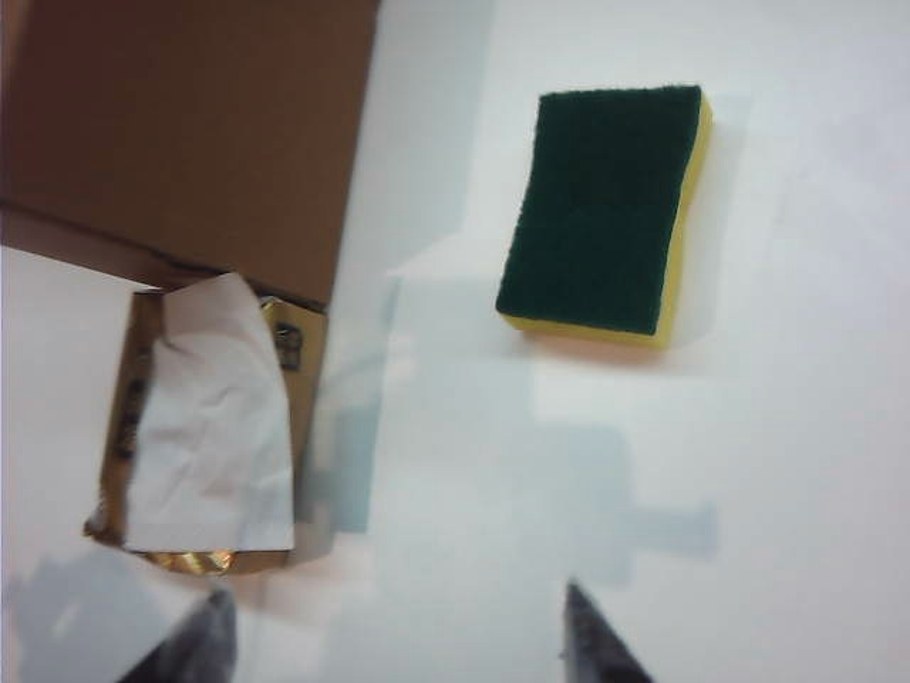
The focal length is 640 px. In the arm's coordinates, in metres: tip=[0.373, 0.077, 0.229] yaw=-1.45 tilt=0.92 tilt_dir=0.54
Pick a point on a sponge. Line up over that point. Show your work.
Sponge: pixel (606, 214)
Going straight down, the gripper lands at: (669, 546)
Offset right in the picture ≈ -0.011 m
Offset up in the picture ≈ 0.131 m
Picture right, in the arm's axes = (cos(yaw), sin(yaw)) = (cos(-1.45), sin(-1.45)) = (0.121, -0.993)
Picture up, in the arm's axes = (-sin(yaw), cos(yaw)) = (0.993, 0.121)
Move = offset right × picture right + offset up × picture up = -0.011 × (0.121, -0.993) + 0.131 × (0.993, 0.121) = (0.129, 0.027) m
New position = tip + move = (0.373, 0.077) + (0.129, 0.027) = (0.502, 0.104) m
Length of the move = √(0.129² + 0.027²) = 0.132 m
Lined up already (within 0.02 m)? 0.132 ≥ 0.02, so no
